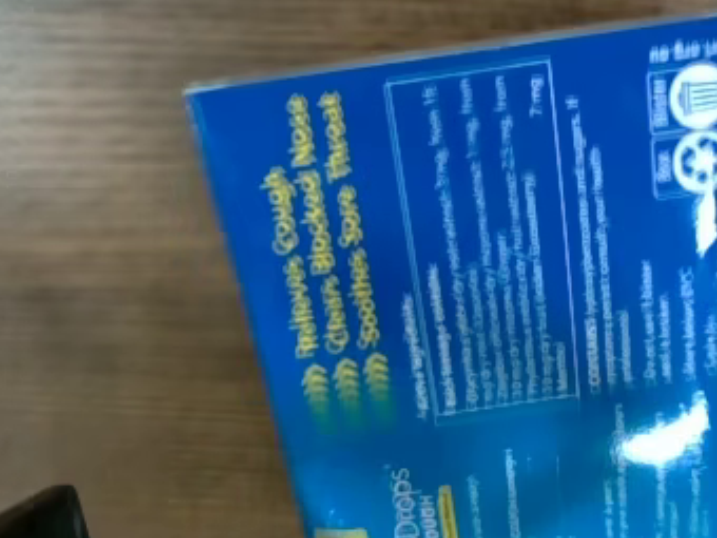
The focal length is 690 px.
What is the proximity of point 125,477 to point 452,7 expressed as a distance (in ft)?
0.394

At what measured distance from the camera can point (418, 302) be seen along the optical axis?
0.106 m

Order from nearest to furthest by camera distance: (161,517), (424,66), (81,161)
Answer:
(424,66)
(81,161)
(161,517)

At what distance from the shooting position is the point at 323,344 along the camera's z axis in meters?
0.109

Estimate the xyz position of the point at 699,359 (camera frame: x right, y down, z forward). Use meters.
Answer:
(0.056, 0.015, 0.106)

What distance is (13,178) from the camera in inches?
5.41

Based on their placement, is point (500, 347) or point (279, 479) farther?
point (279, 479)

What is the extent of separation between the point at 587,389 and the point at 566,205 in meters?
0.031

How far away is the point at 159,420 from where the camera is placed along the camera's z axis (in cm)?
15.1

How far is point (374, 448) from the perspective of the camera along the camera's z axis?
114 millimetres

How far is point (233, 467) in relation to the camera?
6.05 inches

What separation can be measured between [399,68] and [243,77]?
42 millimetres

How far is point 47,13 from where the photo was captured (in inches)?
5.02

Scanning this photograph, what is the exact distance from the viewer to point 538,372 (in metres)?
0.108

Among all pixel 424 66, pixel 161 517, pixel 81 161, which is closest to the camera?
pixel 424 66

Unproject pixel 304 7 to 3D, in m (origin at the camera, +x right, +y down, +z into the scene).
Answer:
(-0.009, -0.047, 0.124)

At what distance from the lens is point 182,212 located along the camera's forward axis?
0.137 meters

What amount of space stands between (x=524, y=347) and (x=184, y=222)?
0.070m

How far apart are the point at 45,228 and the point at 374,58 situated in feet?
0.236

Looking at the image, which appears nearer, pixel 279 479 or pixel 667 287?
pixel 667 287

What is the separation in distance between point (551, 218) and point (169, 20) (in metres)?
0.077

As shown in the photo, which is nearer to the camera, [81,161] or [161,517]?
[81,161]

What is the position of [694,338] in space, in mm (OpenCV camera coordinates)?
(54, 11, 105)
